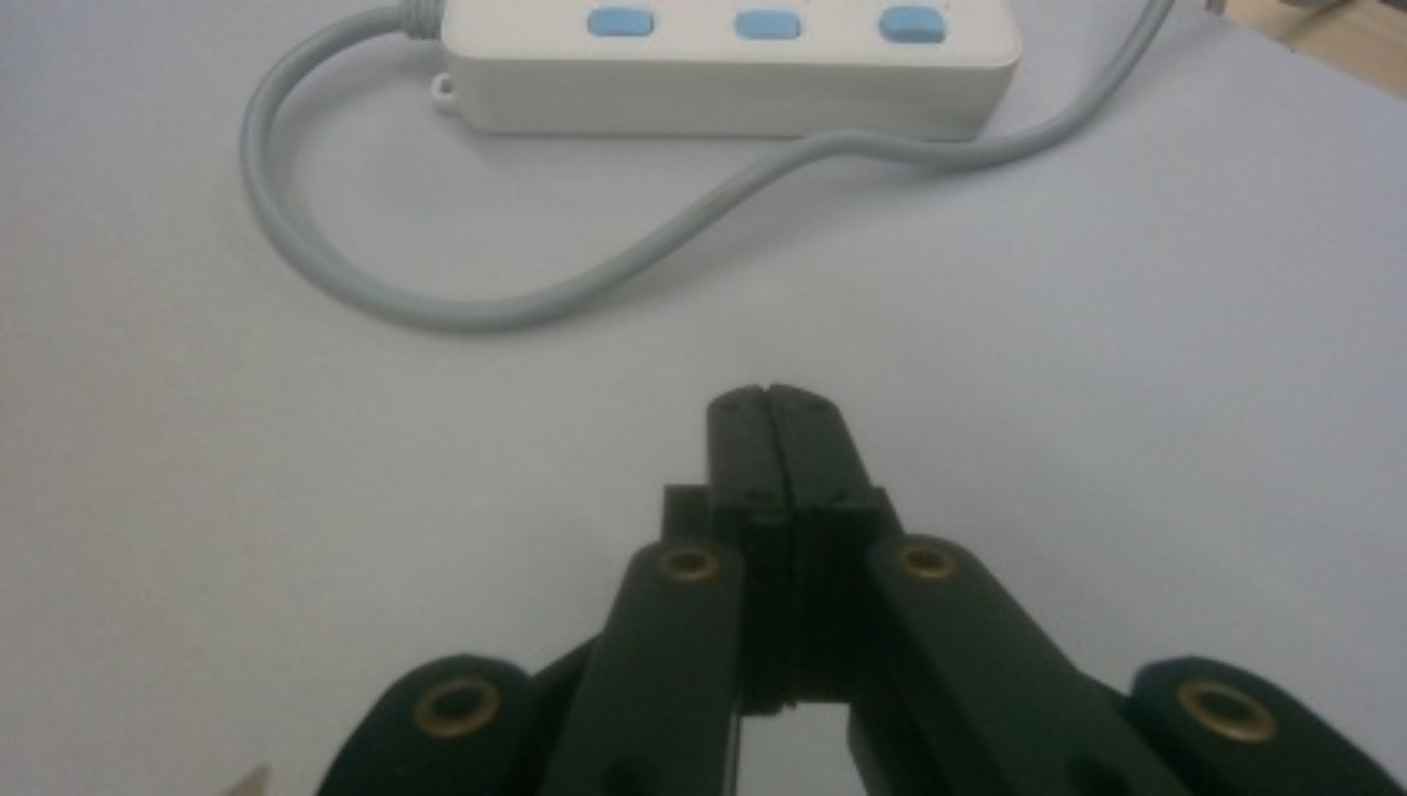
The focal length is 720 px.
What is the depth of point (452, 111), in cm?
22.5
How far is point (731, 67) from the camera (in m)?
0.201
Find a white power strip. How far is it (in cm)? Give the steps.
Pixel: (602, 67)
Opposite edges: (449, 69), (1013, 69)
Size in the image = 1013 - 449 = 564 px
Actual size ≈ 16.0 cm
Depth = focal length · actual size / size in the image = 720 · 16.0 / 564 = 20.4 cm
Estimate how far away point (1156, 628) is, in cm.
16.4
